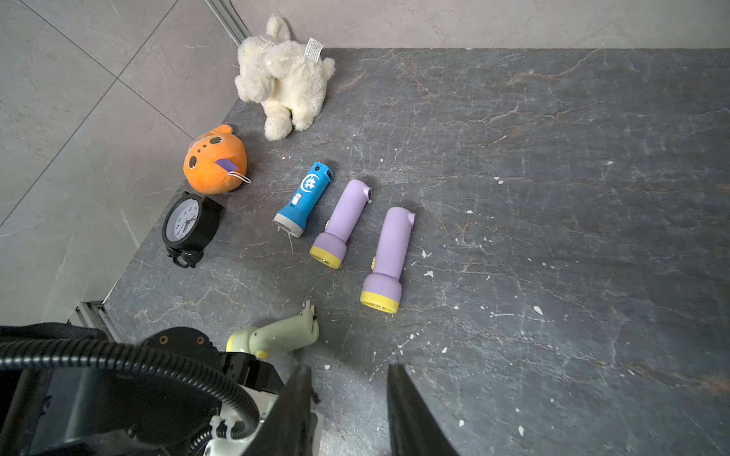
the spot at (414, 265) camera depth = 0.325 m.
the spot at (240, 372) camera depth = 0.232 m.
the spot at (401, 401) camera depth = 0.072 m.
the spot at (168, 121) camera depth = 0.619 m.
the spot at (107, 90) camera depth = 0.521 m.
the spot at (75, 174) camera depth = 0.521 m.
